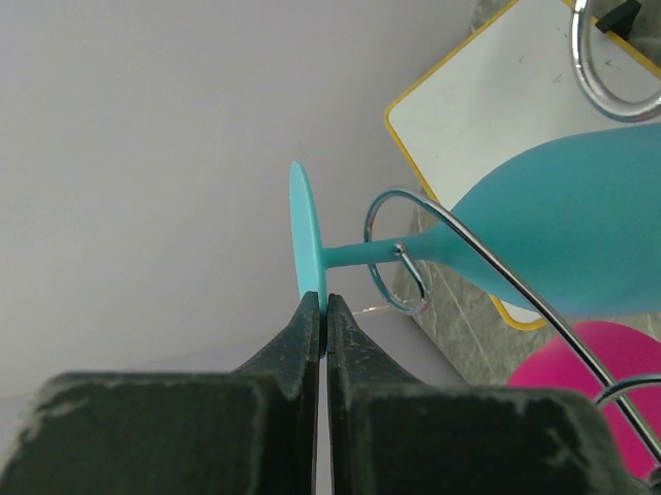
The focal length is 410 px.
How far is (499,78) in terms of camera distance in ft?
1.341

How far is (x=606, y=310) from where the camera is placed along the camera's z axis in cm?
14.9

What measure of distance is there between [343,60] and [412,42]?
0.321 ft

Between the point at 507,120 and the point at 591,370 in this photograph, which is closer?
the point at 591,370

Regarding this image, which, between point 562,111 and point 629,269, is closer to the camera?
point 629,269

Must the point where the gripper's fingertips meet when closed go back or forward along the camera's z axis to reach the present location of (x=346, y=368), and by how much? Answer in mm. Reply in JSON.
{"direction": "back", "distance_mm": 69}

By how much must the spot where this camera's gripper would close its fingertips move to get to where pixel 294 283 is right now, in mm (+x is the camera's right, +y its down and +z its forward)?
(-57, 34, 500)

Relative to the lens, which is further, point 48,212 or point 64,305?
point 64,305

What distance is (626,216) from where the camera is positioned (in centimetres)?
13.2

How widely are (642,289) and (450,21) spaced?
19.08 inches

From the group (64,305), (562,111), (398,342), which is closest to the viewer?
(562,111)

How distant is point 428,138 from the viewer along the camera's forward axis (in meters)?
0.441

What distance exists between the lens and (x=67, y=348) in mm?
530

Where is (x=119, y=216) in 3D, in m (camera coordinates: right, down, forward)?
(-0.245, -0.040, 0.469)

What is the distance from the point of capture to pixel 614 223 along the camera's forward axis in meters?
0.133

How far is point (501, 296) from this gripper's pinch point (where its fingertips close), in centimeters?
6.7

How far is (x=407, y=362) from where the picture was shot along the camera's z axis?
673 mm

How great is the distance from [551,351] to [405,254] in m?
0.138

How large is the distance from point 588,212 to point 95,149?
0.448 meters

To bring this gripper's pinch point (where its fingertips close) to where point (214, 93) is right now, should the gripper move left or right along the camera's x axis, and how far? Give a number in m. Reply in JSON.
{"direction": "left", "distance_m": 0.127}

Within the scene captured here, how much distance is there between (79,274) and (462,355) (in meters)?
0.537

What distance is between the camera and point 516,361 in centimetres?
52.3

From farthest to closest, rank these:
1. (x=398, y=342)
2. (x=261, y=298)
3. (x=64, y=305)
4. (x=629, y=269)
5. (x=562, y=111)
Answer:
1. (x=398, y=342)
2. (x=261, y=298)
3. (x=64, y=305)
4. (x=562, y=111)
5. (x=629, y=269)

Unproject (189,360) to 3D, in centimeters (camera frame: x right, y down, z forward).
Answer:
(-21.4, 16.9, 61.6)

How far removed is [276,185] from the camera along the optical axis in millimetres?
537

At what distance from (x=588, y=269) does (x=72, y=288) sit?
0.537m

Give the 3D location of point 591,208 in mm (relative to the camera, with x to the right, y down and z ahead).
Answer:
(89, -14, 135)
